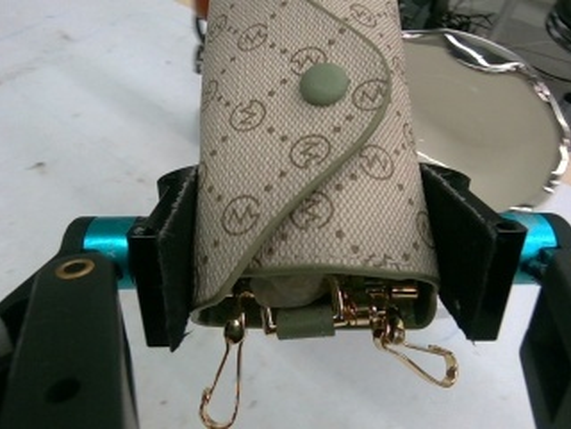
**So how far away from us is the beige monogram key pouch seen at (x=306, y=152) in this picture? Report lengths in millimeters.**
Around 85 millimetres

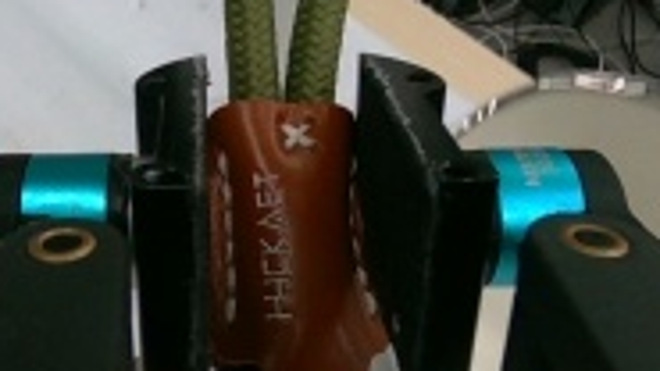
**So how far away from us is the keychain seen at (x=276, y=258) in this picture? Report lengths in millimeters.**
Around 99 millimetres

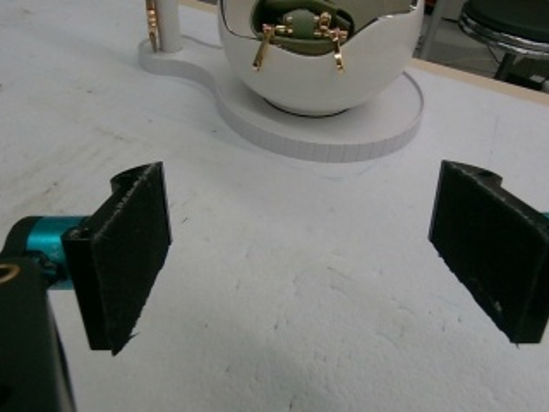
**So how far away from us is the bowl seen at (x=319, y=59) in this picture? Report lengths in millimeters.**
Around 209 millimetres

